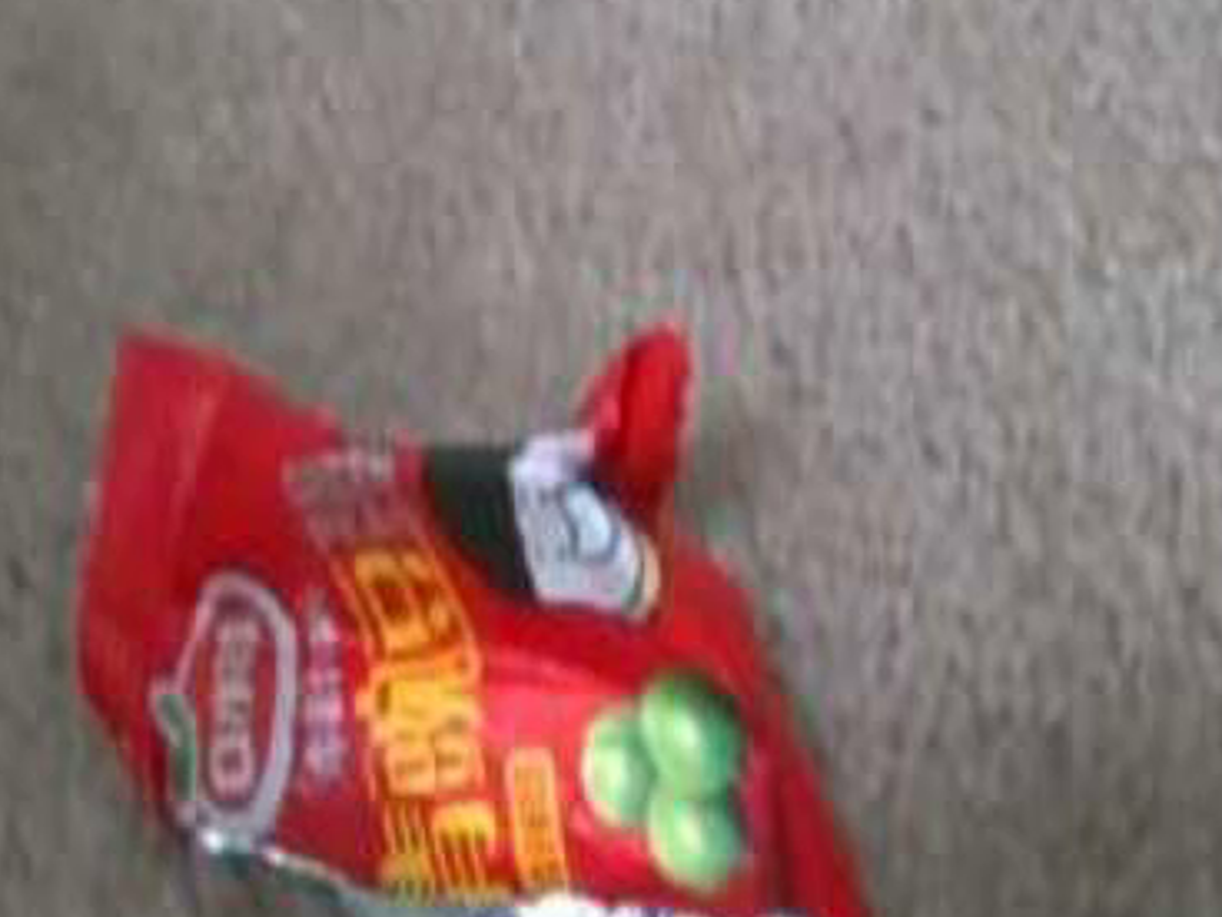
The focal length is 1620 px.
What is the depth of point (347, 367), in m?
0.178
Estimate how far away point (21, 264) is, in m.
0.184
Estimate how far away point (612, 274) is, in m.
0.180
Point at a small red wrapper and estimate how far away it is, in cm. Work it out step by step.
Position in the image: (453, 706)
Endpoints: (77, 650), (765, 641)
Span in pixels = √((765 − 77)² + (650 − 641)²) = 688 px
Actual span ≈ 6.8 cm
Depth = focal length × actual span / span in pixels = 1620 × 6.8 / 688 = 16.0 cm
